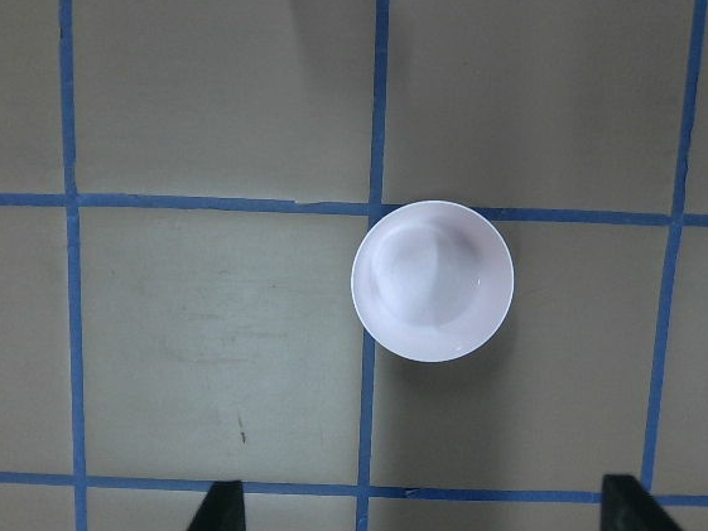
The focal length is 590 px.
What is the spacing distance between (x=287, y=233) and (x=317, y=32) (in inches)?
6.11

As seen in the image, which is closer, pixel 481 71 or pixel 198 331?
pixel 481 71

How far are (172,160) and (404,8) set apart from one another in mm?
213

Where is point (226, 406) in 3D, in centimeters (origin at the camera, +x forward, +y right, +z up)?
(49.8, -10.7, -11.9)

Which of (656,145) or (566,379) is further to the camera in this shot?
(566,379)

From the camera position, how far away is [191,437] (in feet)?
1.651

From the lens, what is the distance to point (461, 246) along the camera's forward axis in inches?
18.14

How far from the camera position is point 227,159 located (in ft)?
1.538

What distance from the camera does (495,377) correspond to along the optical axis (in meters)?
0.486

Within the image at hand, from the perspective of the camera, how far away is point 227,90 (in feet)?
1.511

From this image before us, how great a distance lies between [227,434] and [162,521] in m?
0.100

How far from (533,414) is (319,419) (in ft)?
0.590

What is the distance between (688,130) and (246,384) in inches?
16.00

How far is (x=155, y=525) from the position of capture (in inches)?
20.30

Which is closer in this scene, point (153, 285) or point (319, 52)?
point (319, 52)

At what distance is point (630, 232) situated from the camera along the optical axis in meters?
0.462

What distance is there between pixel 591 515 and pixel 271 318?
1.056 feet

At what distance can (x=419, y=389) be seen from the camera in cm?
49.0

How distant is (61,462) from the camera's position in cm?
51.3

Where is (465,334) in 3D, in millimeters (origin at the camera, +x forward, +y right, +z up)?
(451, 85, -53)

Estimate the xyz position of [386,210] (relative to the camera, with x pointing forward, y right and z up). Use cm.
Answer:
(47.0, 2.6, 4.4)
